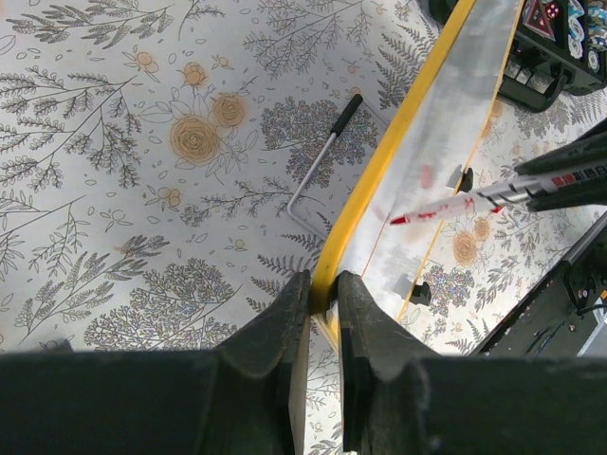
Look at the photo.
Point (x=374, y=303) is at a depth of 106 mm.
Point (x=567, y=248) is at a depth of 577 mm.
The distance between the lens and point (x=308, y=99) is 396 mm.
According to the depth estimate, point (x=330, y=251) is 130 mm from the camera.
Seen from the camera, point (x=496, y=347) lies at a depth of 483 mm.
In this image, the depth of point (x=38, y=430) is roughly 32 mm.
